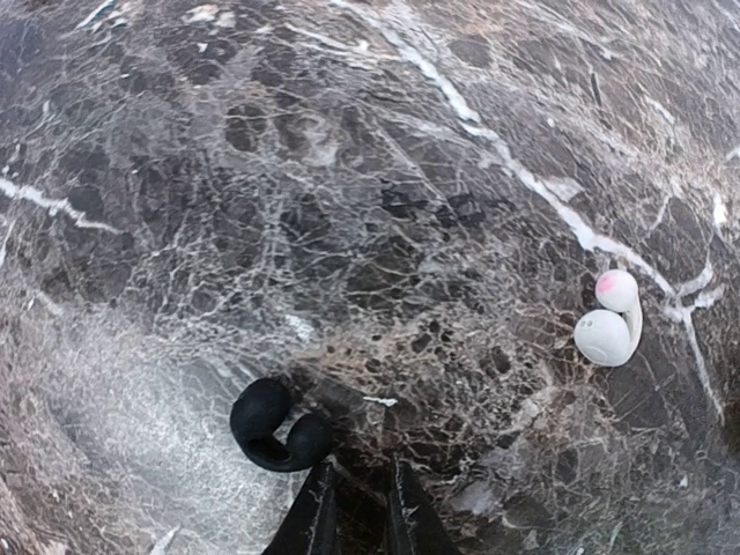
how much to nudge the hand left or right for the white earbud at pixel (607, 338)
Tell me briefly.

Estimate: 0.064 metres to the right.

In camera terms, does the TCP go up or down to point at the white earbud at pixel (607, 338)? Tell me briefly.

Up, in its own frame.

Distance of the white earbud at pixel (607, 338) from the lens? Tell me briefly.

0.088 metres or so.

